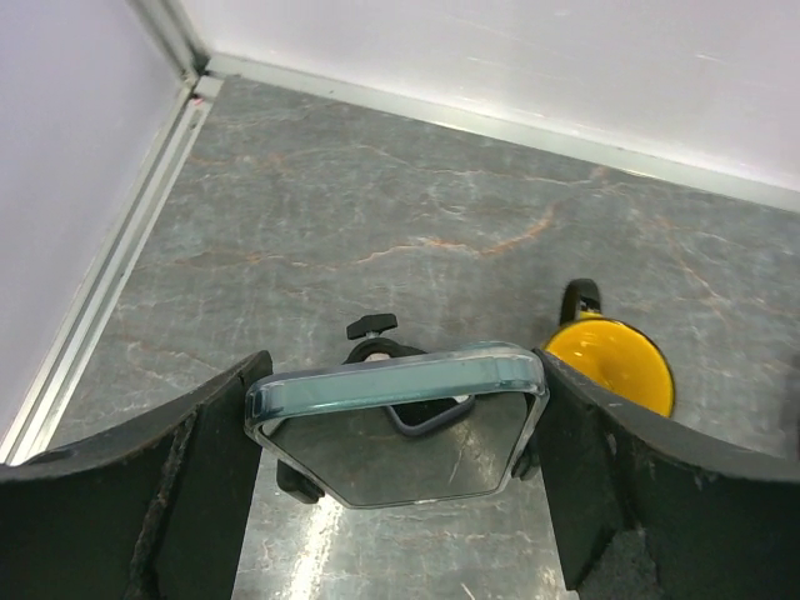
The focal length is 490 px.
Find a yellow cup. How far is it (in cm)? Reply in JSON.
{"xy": [613, 353], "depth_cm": 33.7}
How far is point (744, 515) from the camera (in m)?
0.053
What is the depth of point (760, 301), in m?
0.404
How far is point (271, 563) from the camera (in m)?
0.362
